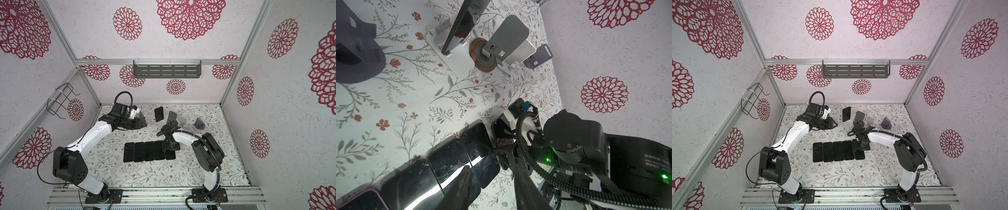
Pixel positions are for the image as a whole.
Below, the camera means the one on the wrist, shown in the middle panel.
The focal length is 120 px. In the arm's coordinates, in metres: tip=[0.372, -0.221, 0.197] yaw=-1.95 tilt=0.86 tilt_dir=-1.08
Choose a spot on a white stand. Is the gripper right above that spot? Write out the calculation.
White stand: at (454, 61)
Spot straight below the gripper: (437, 142)
Error right in the picture ~ 0.025 m
Error up in the picture ~ 0.175 m
Picture right, in the arm's axes = (cos(yaw), sin(yaw)) = (cos(-1.95), sin(-1.95)) = (-0.370, -0.929)
Picture up, in the arm's axes = (-sin(yaw), cos(yaw)) = (0.929, -0.370)
Move = error right * picture right + error up * picture up = 0.025 * (-0.370, -0.929) + 0.175 * (0.929, -0.370) = (0.153, -0.088) m
Target = tip + move = (0.372, -0.221) + (0.153, -0.088) = (0.525, -0.309) m
Distance to move = sqrt(0.153**2 + (-0.088)**2) = 0.177 m
Lined up (within 0.02 m)? 0.177 >= 0.02, so no
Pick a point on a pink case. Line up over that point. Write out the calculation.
Pink case: at (358, 200)
Spot straight below the gripper: (437, 142)
Error right in the picture ~ -0.103 m
Error up in the picture ~ -0.065 m
Picture right, in the arm's axes = (cos(yaw), sin(yaw)) = (cos(-1.95), sin(-1.95)) = (-0.370, -0.929)
Picture up, in the arm's axes = (-sin(yaw), cos(yaw)) = (0.929, -0.370)
Move = error right * picture right + error up * picture up = -0.103 * (-0.370, -0.929) + (-0.065) * (0.929, -0.370) = (-0.022, 0.120) m
Target = tip + move = (0.372, -0.221) + (-0.022, 0.120) = (0.350, -0.101) m
Distance to move = sqrt((-0.022)**2 + 0.120**2) = 0.122 m
Lined up already (within 0.02 m)? 0.122 >= 0.02, so no
